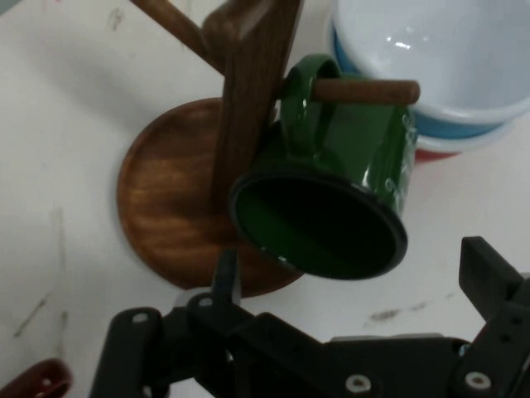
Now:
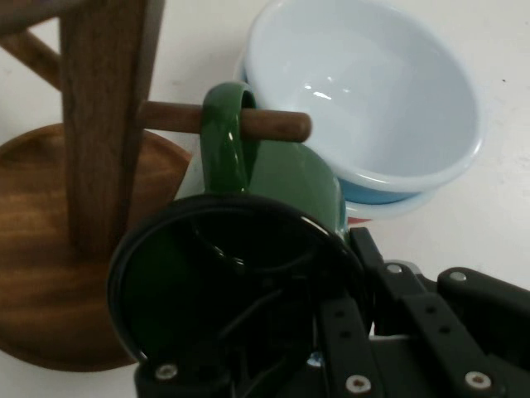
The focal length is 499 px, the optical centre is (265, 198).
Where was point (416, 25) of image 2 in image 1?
out of view
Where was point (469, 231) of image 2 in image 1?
out of view
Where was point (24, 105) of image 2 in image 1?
[157, 89]
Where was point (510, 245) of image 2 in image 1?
out of view
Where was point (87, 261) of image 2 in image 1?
[224, 209]
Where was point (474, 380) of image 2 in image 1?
on the gripper
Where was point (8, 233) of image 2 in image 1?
[164, 190]
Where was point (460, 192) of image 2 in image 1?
out of view
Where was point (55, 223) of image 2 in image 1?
[197, 181]
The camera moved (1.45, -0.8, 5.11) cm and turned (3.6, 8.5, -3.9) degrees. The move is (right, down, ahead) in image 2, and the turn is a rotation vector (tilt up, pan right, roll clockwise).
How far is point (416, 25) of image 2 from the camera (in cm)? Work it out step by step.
In image 1: out of view, so can't triangulate
Depth ≈ 31.6 cm
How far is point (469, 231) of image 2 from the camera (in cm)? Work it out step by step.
In image 1: out of view, so can't triangulate
Depth ≈ 35.2 cm
